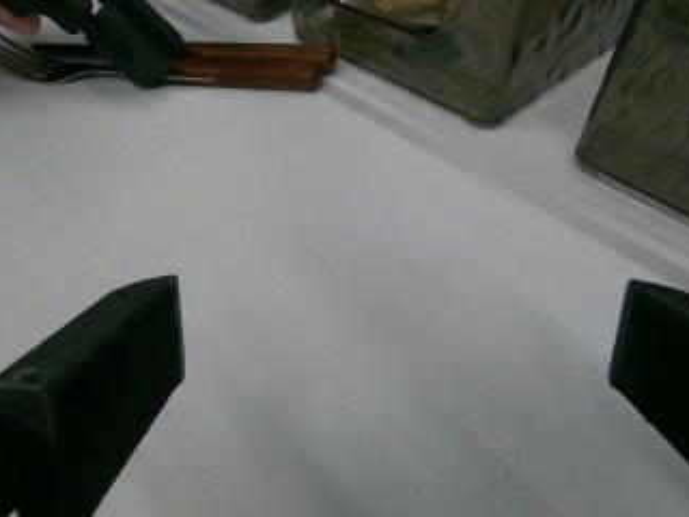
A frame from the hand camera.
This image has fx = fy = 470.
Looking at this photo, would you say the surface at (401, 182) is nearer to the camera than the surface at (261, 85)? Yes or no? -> Yes.
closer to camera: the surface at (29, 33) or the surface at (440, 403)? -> The surface at (440, 403).
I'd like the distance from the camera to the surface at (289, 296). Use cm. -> 16 centimetres.
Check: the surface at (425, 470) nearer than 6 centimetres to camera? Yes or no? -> No.
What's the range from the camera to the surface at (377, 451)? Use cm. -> 13 centimetres.
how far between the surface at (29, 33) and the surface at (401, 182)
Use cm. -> 20 centimetres.
